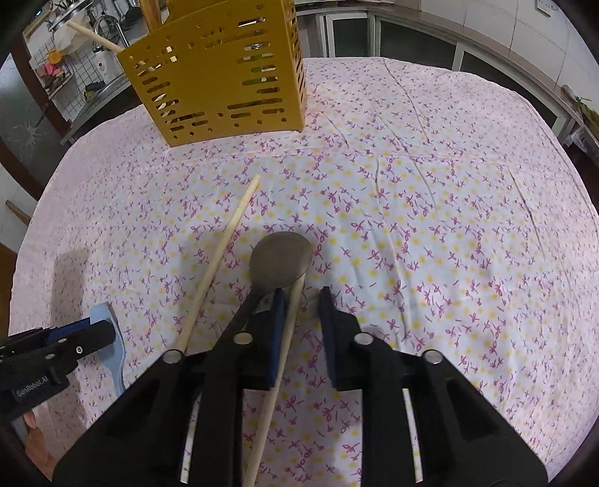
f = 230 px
From the lens, the spot at <144, 218> is about 16.7 cm away.
The spot at <354, 313> sits 11.6 cm from the camera.
From the lens, the spot at <246, 378> is about 6.3 cm away.
Straight-line distance, the spot at <280, 376> to the spot at <401, 206>: 12.4 cm.
Comparing the spot at <401, 206> with the spot at <330, 296>, the nearer to the camera is the spot at <330, 296>.
